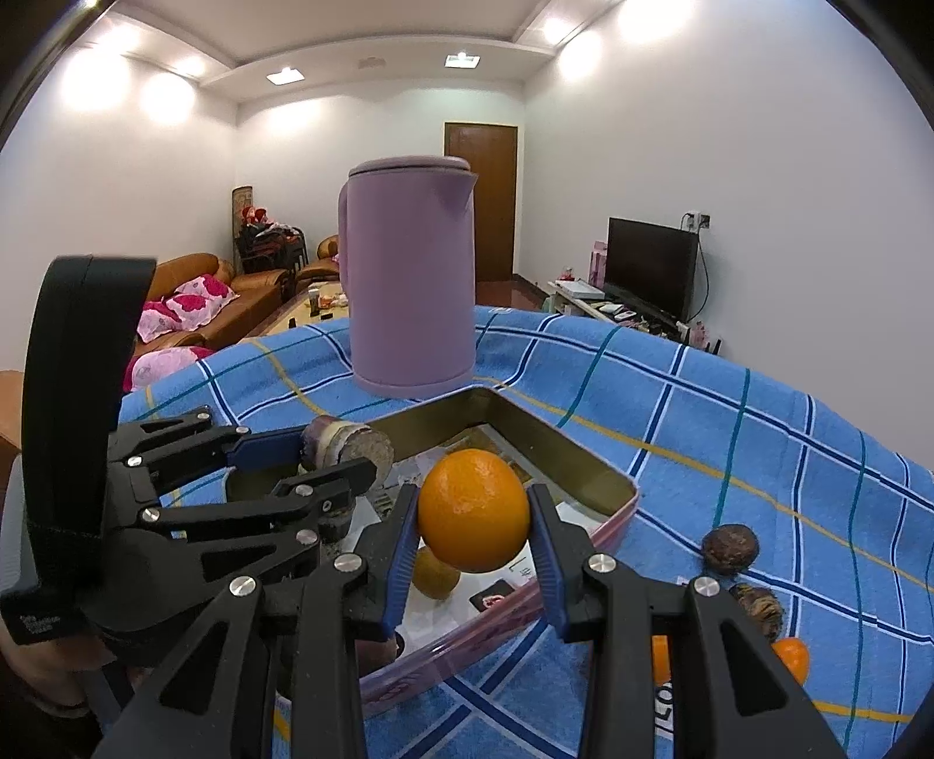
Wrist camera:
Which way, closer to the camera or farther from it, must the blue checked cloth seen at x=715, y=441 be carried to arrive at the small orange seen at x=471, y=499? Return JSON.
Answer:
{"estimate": "closer"}
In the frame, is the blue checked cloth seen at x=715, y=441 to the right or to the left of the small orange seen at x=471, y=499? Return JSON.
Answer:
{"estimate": "right"}
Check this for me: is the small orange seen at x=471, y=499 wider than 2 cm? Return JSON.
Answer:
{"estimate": true}
